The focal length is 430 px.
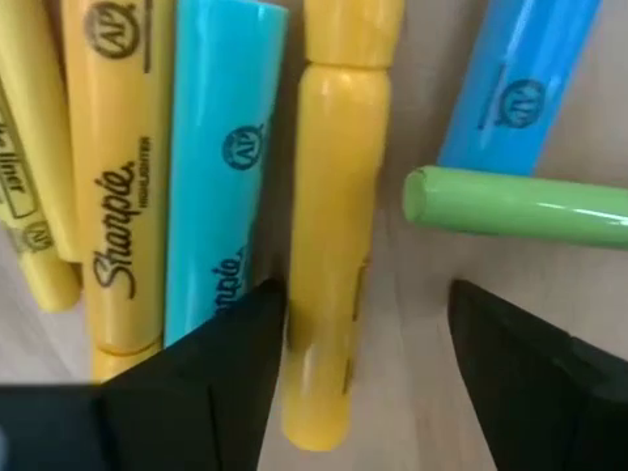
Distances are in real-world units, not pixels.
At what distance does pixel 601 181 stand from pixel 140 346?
0.363 ft

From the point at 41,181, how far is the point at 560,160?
108 mm

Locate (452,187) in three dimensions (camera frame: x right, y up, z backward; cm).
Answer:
(2.2, 0.8, -6.7)

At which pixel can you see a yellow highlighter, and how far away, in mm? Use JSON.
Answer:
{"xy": [331, 224], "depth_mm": 81}

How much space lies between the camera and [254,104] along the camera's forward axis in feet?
0.242

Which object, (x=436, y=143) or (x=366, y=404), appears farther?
(x=366, y=404)

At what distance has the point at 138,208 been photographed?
0.082 m

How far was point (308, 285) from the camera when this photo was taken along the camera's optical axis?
8.8 cm

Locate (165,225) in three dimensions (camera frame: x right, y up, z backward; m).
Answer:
(-0.030, 0.002, -0.087)

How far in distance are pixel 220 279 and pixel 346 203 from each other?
0.102ft

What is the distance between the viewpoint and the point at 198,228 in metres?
0.082

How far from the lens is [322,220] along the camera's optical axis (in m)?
0.081

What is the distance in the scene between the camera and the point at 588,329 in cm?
11.1

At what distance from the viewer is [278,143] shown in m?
0.090

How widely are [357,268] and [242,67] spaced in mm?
44

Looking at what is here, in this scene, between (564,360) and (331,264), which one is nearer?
(564,360)

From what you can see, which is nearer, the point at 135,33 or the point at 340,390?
the point at 135,33

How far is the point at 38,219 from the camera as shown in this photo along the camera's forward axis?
0.091 meters
